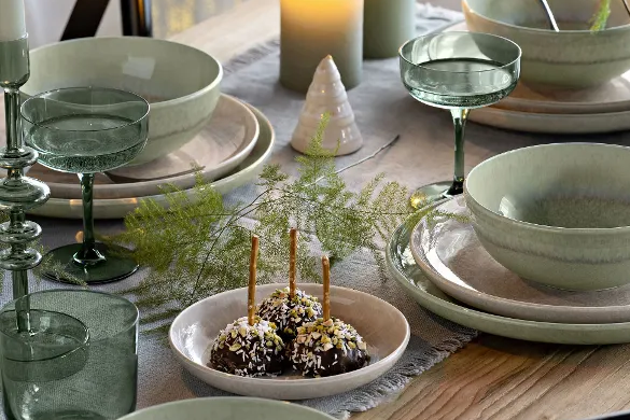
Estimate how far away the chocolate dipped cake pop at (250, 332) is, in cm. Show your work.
Edge pixels: (258, 237), (210, 365)
True size: about 10.0 cm
Size in pixels = sqrt((258 - 210)^2 + (365 - 237)^2) = 137 px
Focal length: about 2190 px
Distance from the camera = focal length * true size / size in pixels = 2190 * 10.0 / 137 = 159.9 cm
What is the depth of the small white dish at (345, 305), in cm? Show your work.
Edge pixels: (171, 348), (409, 340)
True size: about 18.0 cm
Size in pixels = sqrt((409 - 171)^2 + (348 - 340)^2) = 238 px
Distance from the camera = focal length * true size / size in pixels = 2190 * 18.0 / 238 = 165.6 cm
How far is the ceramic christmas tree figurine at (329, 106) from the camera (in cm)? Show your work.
Edge pixels: (328, 54), (328, 154)
True size: about 9.2 cm
Size in pixels = 154 - 54 = 100 px
Distance from the camera = focal length * true size / size in pixels = 2190 * 9.2 / 100 = 201.5 cm
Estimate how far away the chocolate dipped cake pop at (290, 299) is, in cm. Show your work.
Edge pixels: (295, 228), (258, 317)
True size: about 7.1 cm
Size in pixels = sqrt((295 - 258)^2 + (317 - 228)^2) = 96 px
Distance from the camera = focal length * true size / size in pixels = 2190 * 7.1 / 96 = 162.0 cm
